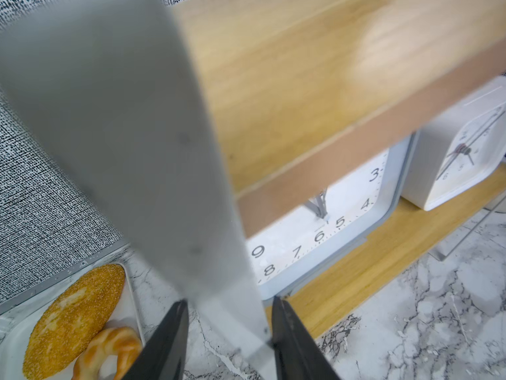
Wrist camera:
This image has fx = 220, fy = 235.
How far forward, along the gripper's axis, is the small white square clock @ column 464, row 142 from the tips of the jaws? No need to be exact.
About 10 cm.
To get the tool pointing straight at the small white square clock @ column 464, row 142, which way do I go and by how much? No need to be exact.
18 cm to the right, then 4 cm up.
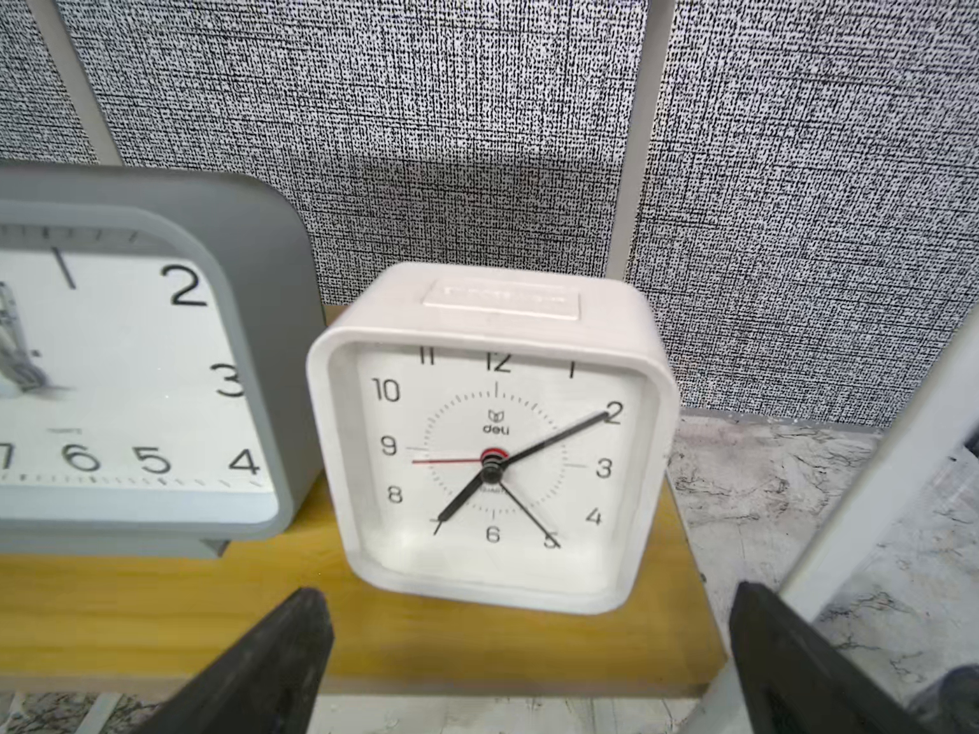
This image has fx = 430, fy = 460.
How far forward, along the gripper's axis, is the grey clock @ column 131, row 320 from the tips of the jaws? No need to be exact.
About 4 cm.
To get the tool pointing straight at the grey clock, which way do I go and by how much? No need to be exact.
11 cm to the left, then 5 cm up.
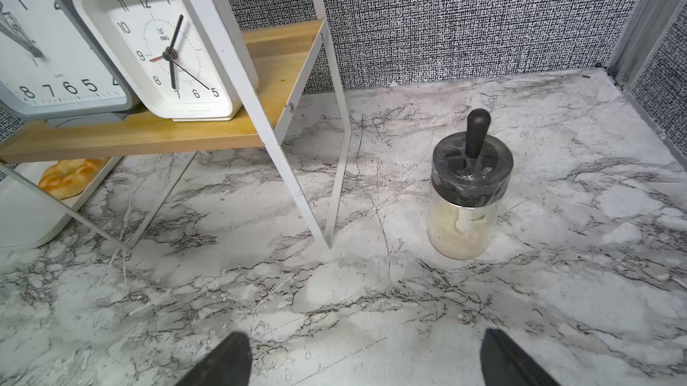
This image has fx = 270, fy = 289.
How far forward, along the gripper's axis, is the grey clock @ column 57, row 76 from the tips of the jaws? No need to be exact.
About 18 cm.
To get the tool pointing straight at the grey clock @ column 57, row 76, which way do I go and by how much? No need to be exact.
27 cm to the left, then 7 cm up.
